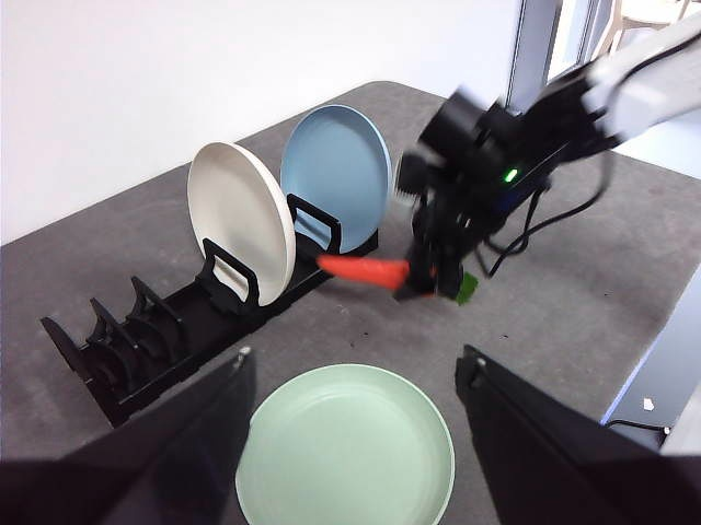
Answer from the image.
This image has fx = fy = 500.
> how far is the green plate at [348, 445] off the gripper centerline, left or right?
1.0 cm left.
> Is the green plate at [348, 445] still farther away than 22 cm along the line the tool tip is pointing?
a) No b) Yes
b)
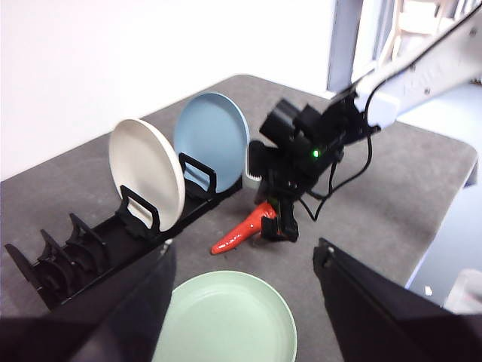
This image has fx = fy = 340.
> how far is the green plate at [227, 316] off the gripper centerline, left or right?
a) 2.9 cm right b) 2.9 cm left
b)
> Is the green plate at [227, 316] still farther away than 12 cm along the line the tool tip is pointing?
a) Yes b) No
a)
